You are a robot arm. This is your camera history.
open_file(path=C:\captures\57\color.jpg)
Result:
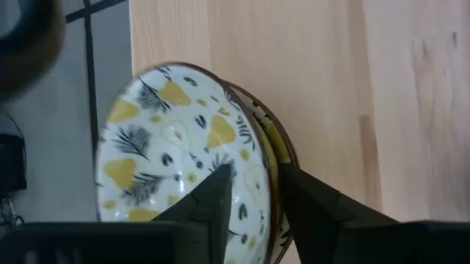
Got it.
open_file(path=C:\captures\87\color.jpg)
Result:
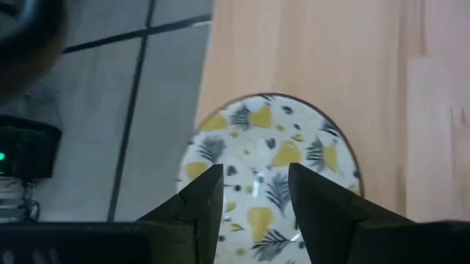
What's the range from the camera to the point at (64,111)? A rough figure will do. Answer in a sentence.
From the lens, the point at (64,111) is about 2.1 m away.
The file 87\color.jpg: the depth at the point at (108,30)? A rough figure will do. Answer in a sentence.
The point at (108,30) sits 2.0 m from the camera.
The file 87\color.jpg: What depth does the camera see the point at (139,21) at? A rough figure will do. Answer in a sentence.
The photo places the point at (139,21) at a depth of 1.9 m.
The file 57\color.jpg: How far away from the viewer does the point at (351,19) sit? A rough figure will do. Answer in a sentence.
The distance between the lens and the point at (351,19) is 0.2 m.
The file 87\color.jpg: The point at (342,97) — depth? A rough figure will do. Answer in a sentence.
From where the picture was taken, the point at (342,97) is about 0.2 m away.
